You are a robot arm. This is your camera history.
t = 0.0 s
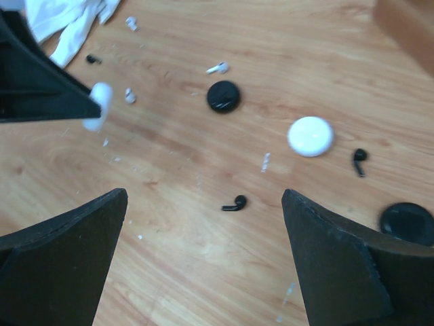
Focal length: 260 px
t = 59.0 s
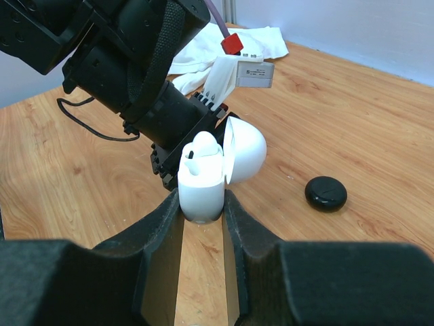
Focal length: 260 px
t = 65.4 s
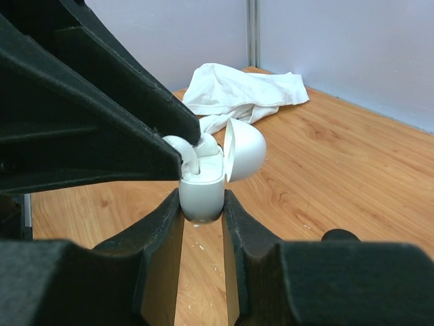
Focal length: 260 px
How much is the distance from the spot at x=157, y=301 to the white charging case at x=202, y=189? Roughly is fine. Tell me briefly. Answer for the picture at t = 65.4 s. About 5 cm.
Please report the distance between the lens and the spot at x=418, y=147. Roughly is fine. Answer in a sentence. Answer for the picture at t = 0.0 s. I'd estimate 28 cm.
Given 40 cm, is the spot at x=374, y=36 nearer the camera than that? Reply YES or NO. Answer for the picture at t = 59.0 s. NO
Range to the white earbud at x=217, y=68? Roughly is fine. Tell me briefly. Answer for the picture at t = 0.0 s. Roughly 40 cm.
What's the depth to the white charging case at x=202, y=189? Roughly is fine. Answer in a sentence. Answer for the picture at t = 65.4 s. It's 11 cm away.
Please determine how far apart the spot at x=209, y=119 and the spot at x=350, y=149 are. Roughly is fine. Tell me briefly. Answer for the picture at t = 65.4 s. Straight line: 30 cm.
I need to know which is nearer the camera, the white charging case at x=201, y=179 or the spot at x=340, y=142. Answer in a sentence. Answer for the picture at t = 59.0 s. The white charging case at x=201, y=179 is the nearer one.
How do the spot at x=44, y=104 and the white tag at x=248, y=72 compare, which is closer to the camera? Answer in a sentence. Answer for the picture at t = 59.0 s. Pretty sure it's the white tag at x=248, y=72.
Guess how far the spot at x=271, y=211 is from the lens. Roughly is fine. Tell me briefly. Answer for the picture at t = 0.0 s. Maybe 30 cm.
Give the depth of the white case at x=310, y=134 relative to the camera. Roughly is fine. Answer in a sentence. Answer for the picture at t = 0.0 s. It's about 30 cm away.
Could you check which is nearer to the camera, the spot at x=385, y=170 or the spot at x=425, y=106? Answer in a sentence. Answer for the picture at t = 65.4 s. It looks like the spot at x=385, y=170 is nearer.
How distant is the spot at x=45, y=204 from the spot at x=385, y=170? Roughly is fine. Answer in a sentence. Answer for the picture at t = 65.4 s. I get 60 cm.
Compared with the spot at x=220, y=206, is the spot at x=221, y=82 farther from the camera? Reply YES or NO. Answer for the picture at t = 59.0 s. YES
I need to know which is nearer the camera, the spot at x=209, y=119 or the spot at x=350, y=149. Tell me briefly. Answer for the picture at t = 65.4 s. The spot at x=350, y=149.
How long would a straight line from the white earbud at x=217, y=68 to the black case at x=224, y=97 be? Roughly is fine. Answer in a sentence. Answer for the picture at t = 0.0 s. My estimate is 7 cm.
